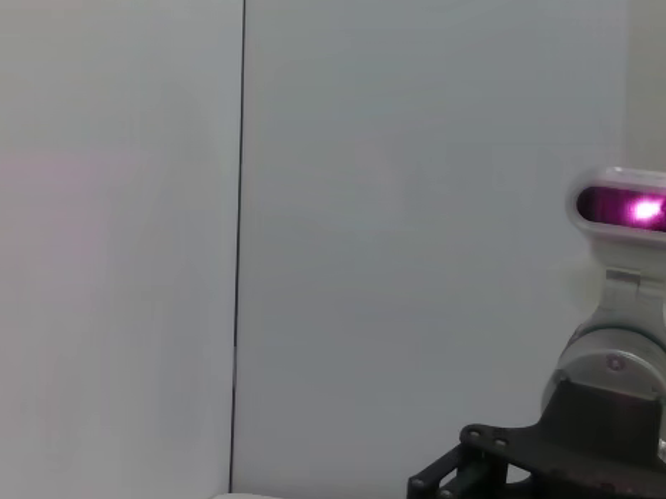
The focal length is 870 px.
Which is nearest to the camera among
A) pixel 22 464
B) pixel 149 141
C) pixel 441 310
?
pixel 22 464

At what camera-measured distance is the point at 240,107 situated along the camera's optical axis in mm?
896

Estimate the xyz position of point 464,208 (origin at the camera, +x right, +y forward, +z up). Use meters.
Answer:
(0.129, 0.853, 0.040)

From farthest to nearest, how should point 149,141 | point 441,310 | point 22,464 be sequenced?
1. point 441,310
2. point 149,141
3. point 22,464

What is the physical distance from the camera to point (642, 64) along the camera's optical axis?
2.689ft

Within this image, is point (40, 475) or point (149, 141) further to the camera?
point (149, 141)

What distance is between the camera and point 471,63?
2.785 feet

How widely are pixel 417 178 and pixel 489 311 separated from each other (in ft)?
0.490

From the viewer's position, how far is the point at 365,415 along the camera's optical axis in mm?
882

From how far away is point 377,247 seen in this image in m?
0.876

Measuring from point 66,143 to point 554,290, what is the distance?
468mm

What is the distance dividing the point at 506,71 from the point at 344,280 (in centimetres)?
26.1

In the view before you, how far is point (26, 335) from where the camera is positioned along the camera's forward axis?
0.597 metres

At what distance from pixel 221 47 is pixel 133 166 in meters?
0.197

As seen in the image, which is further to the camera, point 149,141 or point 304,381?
point 304,381

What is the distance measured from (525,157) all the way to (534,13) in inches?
5.45

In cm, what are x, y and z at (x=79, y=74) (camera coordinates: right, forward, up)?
(-18.3, 63.2, 12.6)

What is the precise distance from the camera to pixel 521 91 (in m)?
0.838

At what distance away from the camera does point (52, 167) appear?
2.001 feet

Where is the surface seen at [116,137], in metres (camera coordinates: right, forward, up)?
(-0.170, 0.684, 0.088)

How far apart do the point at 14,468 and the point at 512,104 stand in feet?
1.777

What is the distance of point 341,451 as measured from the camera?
0.890 m

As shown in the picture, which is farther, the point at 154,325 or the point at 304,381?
the point at 304,381
